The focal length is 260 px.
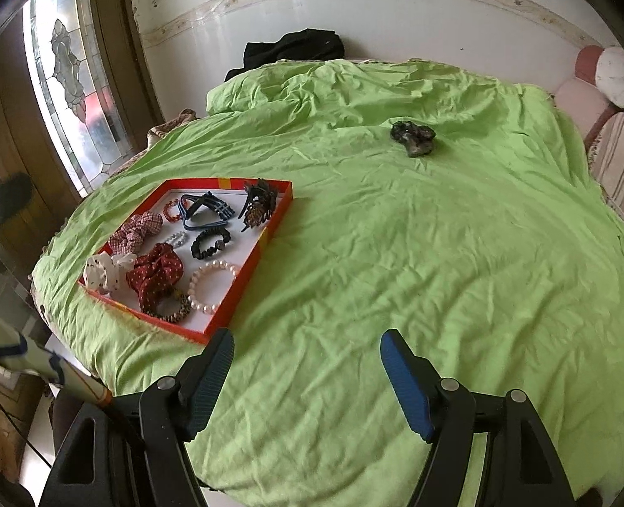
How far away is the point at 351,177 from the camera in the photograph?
416mm

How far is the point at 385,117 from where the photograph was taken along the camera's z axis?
53.5 centimetres

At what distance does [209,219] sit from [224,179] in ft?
0.28

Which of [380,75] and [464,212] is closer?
[464,212]

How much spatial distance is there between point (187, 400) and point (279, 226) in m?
0.30

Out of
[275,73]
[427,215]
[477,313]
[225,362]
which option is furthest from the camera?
[275,73]

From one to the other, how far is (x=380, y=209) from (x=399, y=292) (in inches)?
5.54

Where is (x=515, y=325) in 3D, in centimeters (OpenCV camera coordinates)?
(21.6, 7.3, 19.9)

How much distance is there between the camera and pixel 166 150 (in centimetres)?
61.6

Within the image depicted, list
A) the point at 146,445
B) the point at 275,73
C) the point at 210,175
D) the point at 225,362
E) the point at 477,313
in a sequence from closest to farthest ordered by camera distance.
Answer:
the point at 146,445 → the point at 225,362 → the point at 477,313 → the point at 210,175 → the point at 275,73

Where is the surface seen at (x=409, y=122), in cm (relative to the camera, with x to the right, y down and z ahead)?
(19.9, -27.0, 45.0)

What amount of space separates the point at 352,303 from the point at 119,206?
1.610 feet

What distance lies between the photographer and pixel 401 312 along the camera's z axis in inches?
9.36

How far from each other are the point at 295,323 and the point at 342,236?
0.441 feet

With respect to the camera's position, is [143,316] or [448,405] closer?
[448,405]

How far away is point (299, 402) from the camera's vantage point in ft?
0.60

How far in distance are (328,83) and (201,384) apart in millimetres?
680

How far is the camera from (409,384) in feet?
0.26

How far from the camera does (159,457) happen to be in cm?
4.0

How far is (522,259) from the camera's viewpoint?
26.4 cm

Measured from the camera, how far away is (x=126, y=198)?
0.45 m

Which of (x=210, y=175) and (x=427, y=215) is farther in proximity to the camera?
(x=210, y=175)

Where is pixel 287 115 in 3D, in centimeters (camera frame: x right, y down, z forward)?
(-6.2, -36.0, 59.5)
